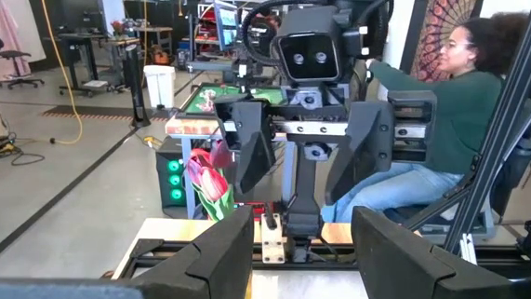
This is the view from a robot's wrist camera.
- fingertip approach offset of the red tulip at (214, 183): 27.3 centimetres
- left or right from the jaws to the red tulip at (214, 183): Left
